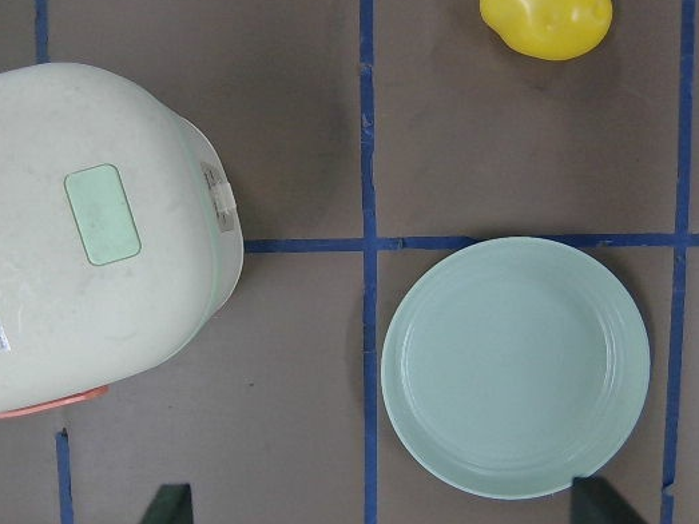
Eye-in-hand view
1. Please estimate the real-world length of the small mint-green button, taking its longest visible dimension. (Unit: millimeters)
45 millimeters
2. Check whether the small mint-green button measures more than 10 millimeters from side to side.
yes
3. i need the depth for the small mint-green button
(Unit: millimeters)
293 millimeters
